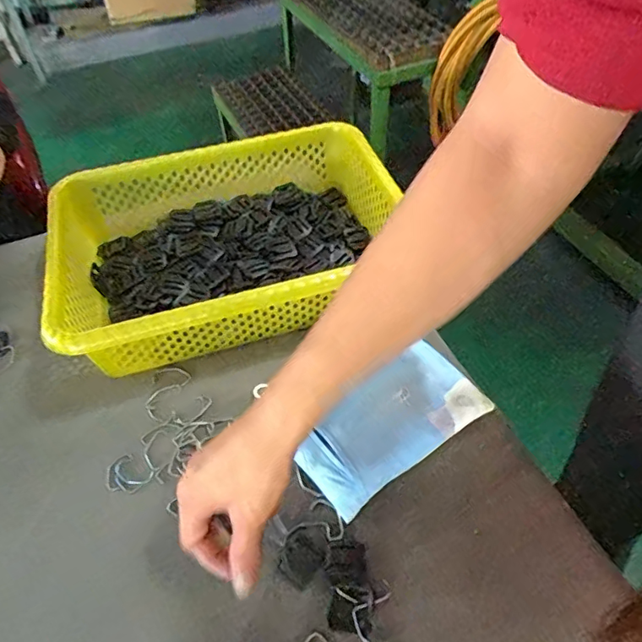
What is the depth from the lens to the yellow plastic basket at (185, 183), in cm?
54.2
